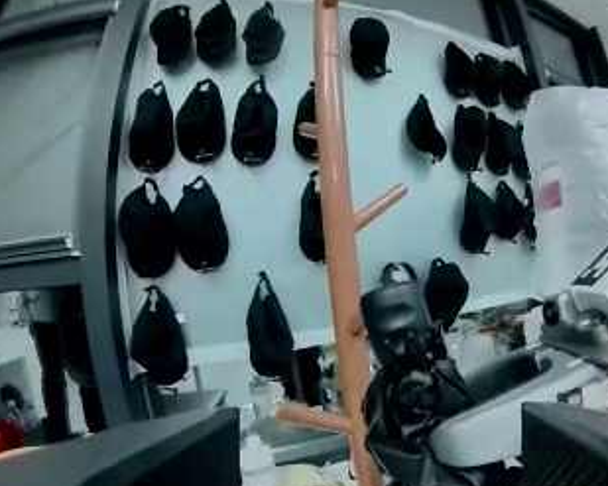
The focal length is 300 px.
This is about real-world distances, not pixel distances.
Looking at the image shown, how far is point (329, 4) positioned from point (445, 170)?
0.831 m

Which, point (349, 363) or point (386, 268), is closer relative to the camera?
point (349, 363)

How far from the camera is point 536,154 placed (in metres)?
0.509

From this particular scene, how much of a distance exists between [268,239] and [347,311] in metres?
0.637

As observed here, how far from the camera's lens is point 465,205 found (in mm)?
950

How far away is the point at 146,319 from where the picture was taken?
79.4 cm

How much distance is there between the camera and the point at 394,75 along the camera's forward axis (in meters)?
1.006

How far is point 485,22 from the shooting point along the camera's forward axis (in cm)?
119.6

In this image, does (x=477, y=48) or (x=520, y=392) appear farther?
(x=477, y=48)

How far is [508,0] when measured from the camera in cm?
107.5

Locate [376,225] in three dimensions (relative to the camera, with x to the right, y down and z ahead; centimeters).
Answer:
(23.3, -6.0, 94.5)

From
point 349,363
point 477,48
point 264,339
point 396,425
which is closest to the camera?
point 396,425

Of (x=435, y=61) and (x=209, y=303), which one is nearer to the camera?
(x=209, y=303)

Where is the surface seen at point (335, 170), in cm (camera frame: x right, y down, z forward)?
(3.1, -7.6, 30.6)

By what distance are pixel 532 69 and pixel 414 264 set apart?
1.127m

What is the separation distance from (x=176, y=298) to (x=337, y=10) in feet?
2.615

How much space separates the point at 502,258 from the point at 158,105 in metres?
1.289

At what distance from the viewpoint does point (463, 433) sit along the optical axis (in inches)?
4.44

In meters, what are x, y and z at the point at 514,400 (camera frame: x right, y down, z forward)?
(0.097, 0.078, 0.107)

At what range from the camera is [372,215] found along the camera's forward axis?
0.321m

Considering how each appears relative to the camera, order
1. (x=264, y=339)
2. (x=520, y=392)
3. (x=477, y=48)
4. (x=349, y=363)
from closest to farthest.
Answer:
(x=520, y=392) → (x=349, y=363) → (x=264, y=339) → (x=477, y=48)

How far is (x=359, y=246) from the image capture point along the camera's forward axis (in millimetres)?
932

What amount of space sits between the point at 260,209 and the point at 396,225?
436 mm
